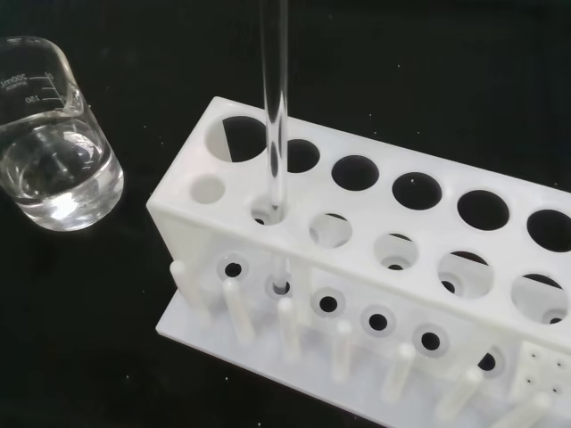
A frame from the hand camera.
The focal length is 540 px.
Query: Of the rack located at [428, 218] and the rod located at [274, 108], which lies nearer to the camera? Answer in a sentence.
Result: Of the rack located at [428, 218] and the rod located at [274, 108], the camera is closer to the rod.
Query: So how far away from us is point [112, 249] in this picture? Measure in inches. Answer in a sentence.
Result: From the viewpoint of this photo, point [112, 249] is 13.0 inches away.
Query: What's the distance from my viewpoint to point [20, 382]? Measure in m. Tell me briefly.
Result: The z-distance from the camera to point [20, 382] is 0.291 metres.
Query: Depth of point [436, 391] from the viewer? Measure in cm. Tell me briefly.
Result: Point [436, 391] lies at roughly 27.1 centimetres from the camera.
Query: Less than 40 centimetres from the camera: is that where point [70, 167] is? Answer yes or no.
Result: yes
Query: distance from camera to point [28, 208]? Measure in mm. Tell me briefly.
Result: Point [28, 208] is at a depth of 317 millimetres.
